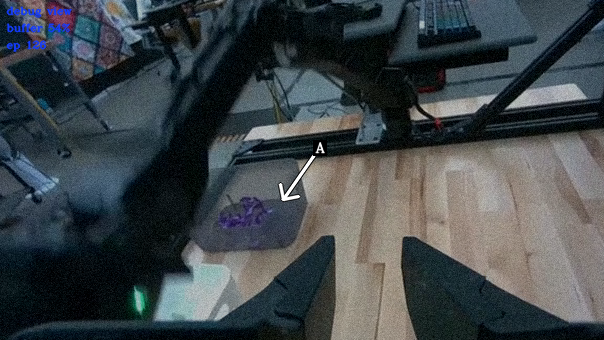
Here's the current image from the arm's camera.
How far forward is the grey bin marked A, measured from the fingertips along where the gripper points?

About 14.6 inches.

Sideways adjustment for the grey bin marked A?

Left: 3.6 inches.

